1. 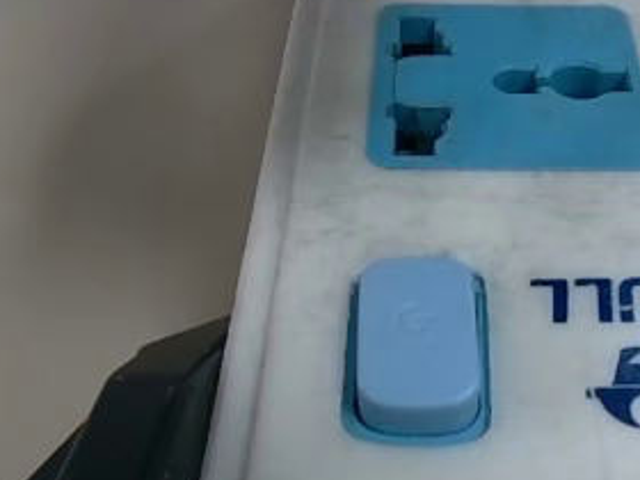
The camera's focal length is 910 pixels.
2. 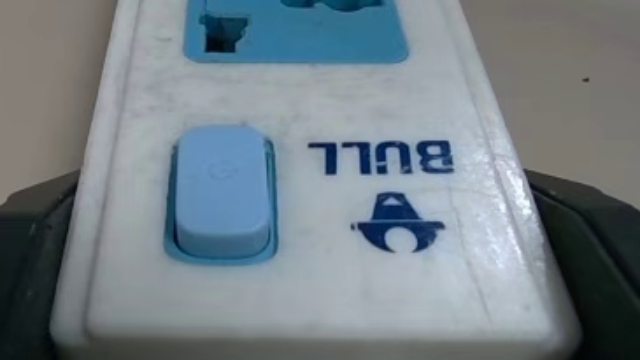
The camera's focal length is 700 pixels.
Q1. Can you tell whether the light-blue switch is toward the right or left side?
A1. Left

